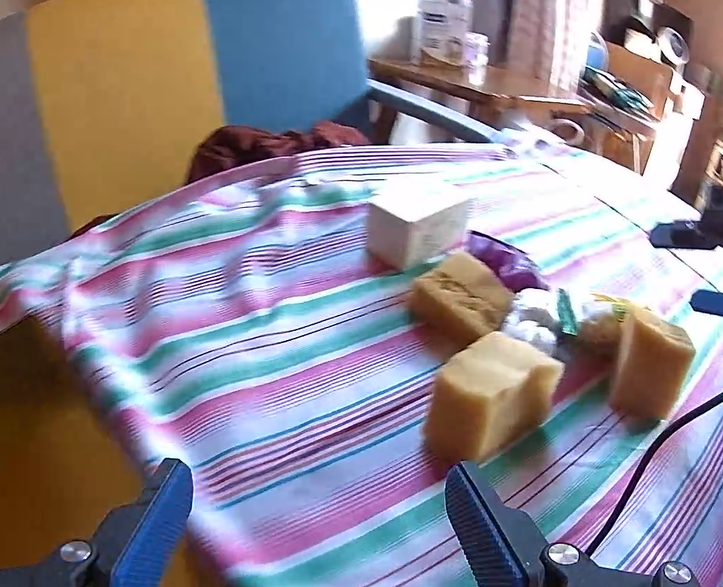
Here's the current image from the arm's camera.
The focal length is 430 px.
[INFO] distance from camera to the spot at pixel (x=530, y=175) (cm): 59.5
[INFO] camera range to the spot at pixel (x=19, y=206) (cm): 67.6
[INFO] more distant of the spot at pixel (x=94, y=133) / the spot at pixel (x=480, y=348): spot at pixel (x=94, y=133)
